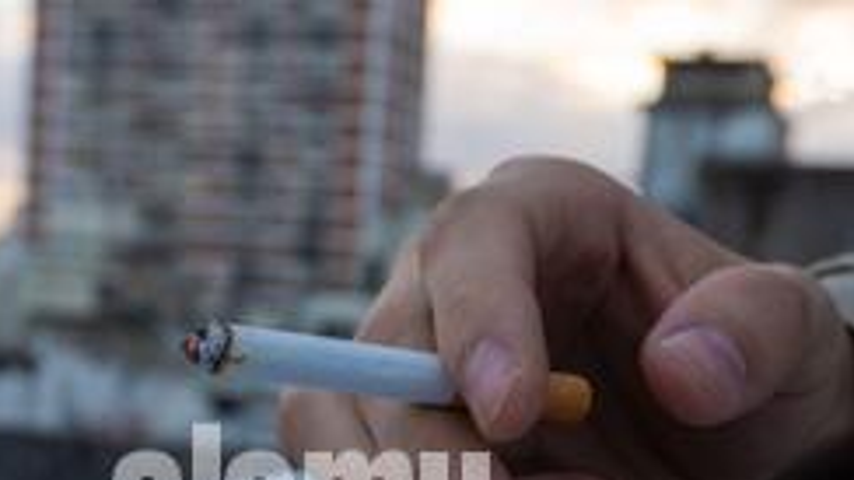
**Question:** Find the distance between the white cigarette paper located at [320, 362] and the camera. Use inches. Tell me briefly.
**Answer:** About 16.7 in from the camera.

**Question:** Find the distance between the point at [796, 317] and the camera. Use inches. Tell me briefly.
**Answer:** About 18.8 in from the camera.

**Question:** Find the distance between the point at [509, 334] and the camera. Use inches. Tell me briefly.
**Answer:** About 17.3 in from the camera.

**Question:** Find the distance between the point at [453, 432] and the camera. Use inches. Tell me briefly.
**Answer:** About 18.0 in from the camera.

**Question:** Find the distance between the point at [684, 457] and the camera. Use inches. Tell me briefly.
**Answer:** About 20.6 in from the camera.

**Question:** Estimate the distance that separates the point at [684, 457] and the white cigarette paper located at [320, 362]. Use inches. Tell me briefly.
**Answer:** About 5.1 in apart.

